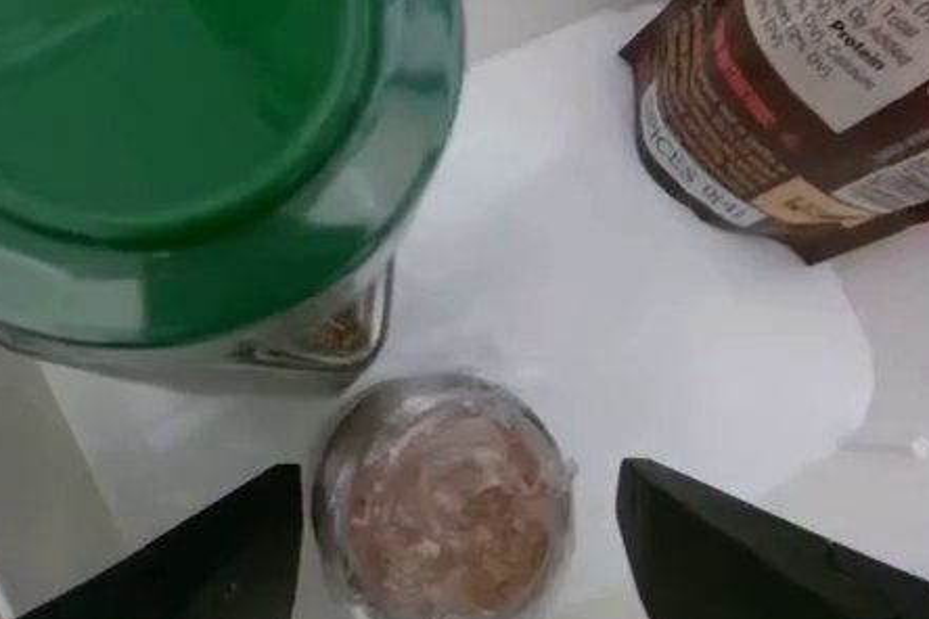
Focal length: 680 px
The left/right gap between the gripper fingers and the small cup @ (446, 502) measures 3 millimetres left.
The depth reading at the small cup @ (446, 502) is 92 millimetres.
